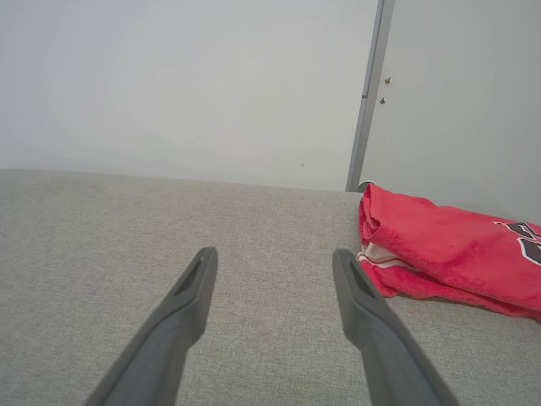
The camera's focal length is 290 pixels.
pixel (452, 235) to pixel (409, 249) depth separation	4.4 centimetres
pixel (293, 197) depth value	40.0 centimetres
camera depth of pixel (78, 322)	23.1 centimetres
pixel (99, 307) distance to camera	24.2 centimetres
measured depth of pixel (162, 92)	56.9 centimetres
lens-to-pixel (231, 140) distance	60.9 centimetres
